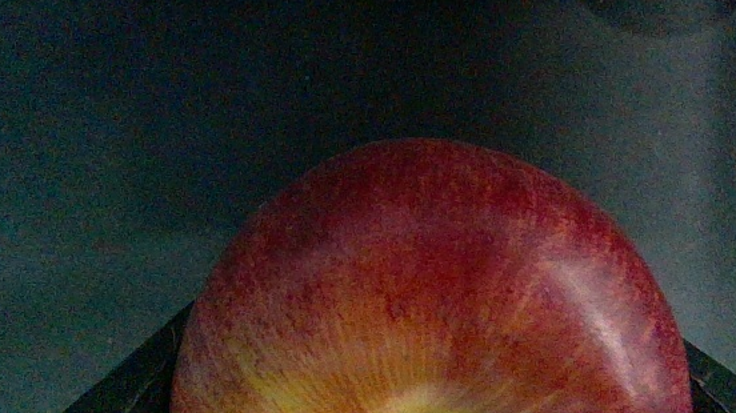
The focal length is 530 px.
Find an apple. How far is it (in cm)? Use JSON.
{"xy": [434, 329], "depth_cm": 6.0}
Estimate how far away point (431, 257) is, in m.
0.061
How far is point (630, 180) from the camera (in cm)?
13.0
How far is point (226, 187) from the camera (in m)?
0.130
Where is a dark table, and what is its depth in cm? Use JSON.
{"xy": [102, 144], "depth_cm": 12.8}
